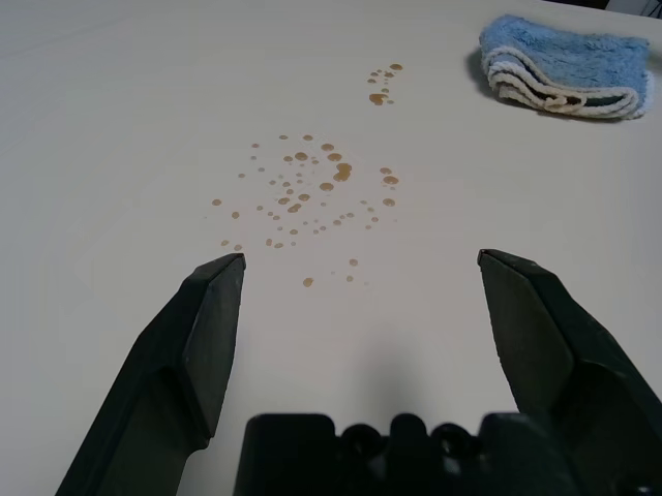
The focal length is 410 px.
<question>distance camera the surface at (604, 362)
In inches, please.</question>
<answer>3.0 in.</answer>
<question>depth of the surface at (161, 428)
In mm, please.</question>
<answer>78 mm.</answer>
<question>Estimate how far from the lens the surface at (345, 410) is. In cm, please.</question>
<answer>17.0 cm.</answer>
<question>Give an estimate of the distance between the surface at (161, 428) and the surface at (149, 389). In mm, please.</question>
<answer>9 mm.</answer>
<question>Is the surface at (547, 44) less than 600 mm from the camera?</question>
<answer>Yes.</answer>
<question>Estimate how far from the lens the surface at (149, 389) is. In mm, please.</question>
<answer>74 mm.</answer>
